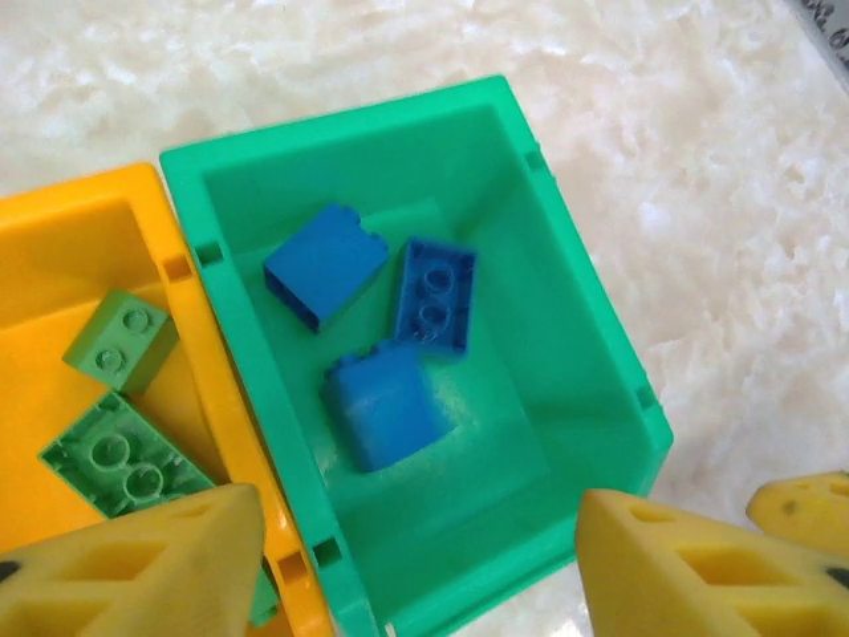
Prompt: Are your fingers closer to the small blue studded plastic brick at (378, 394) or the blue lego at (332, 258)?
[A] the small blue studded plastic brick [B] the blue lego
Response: [A]

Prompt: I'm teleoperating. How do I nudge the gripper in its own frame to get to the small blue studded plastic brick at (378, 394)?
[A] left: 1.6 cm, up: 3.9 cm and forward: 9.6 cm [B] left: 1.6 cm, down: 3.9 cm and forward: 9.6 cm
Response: [B]

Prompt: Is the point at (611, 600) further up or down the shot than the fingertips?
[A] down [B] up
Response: [A]

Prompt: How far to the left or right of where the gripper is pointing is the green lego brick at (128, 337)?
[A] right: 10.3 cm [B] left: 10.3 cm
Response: [B]

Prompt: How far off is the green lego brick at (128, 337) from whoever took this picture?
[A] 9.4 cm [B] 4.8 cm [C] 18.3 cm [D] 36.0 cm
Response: [C]

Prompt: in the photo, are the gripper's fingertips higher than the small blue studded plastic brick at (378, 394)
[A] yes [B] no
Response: [B]

